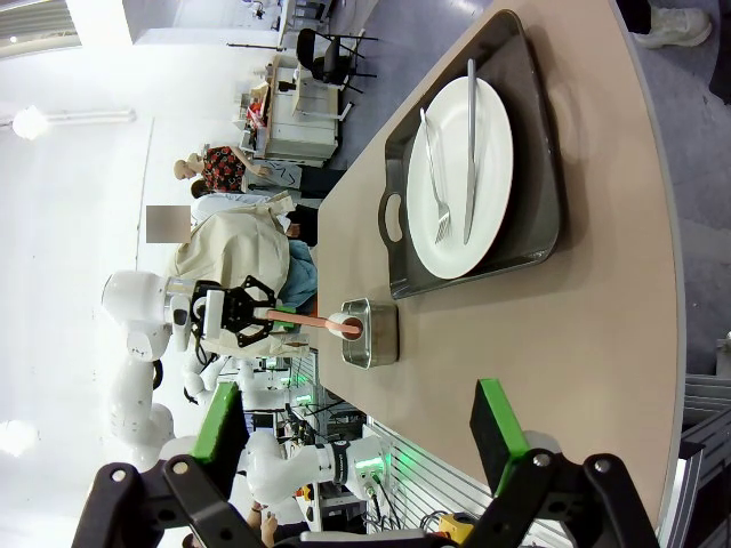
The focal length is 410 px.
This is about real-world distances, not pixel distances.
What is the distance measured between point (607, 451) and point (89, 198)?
452.8 centimetres

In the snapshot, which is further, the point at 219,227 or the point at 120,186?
the point at 120,186

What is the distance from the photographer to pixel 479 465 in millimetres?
466

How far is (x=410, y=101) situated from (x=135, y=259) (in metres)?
3.82

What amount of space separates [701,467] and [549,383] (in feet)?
0.79

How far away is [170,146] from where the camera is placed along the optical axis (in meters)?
3.82

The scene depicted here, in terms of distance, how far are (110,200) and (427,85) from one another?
4.05 metres

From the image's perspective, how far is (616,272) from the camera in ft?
0.97

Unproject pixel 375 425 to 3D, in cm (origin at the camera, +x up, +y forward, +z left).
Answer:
(-44.7, 123.5, -2.8)

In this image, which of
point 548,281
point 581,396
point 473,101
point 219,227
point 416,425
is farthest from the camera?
point 219,227

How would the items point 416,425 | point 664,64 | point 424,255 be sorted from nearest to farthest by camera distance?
1. point 424,255
2. point 416,425
3. point 664,64

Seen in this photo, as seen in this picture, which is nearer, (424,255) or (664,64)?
(424,255)

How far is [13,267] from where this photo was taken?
317.0 cm

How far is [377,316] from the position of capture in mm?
695

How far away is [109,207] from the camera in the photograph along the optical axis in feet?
11.76

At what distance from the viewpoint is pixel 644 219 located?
0.27m

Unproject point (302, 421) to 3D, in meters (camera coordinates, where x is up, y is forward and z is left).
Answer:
(-0.824, 2.315, 0.376)

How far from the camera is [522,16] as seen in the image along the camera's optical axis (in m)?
0.39

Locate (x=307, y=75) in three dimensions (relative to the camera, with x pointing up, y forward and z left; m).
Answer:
(2.063, 3.795, 0.588)

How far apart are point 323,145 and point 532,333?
3974 mm

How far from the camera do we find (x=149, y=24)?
128.36 inches

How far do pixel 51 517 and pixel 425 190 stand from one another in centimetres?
521.6

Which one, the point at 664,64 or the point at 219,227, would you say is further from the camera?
the point at 219,227
